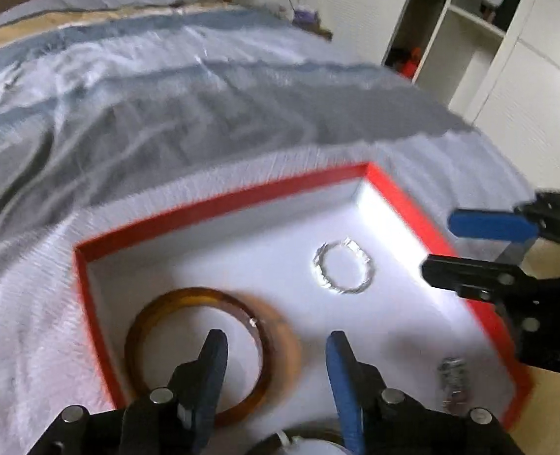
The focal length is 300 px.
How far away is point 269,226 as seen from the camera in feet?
0.664

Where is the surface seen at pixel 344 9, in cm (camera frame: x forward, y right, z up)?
(133.9, 35.2, 122.5)

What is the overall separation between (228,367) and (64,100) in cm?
37.3

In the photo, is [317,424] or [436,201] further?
[436,201]

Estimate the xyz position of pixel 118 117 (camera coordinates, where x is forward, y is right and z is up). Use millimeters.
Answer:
(267, -164, 118)

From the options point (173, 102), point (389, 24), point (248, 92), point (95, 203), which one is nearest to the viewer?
point (95, 203)

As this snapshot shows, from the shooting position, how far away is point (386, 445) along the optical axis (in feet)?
0.172

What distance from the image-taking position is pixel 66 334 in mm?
127

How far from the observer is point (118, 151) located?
0.231 meters

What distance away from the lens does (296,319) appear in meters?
0.167

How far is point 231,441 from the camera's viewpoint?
0.115 m

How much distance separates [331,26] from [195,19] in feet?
3.567

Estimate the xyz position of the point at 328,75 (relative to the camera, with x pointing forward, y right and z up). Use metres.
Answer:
(0.468, 0.083, 0.261)

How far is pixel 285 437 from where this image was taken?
118 millimetres

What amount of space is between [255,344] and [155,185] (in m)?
0.137

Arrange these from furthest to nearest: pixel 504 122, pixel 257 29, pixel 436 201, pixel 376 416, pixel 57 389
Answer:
1. pixel 504 122
2. pixel 257 29
3. pixel 436 201
4. pixel 57 389
5. pixel 376 416

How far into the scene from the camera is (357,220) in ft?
0.760

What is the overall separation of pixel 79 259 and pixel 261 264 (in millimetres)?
106

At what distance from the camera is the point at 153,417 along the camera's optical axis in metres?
0.062

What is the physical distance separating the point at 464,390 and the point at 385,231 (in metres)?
0.131

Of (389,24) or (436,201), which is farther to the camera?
(389,24)

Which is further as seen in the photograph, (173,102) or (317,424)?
(173,102)

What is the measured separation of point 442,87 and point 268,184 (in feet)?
5.544
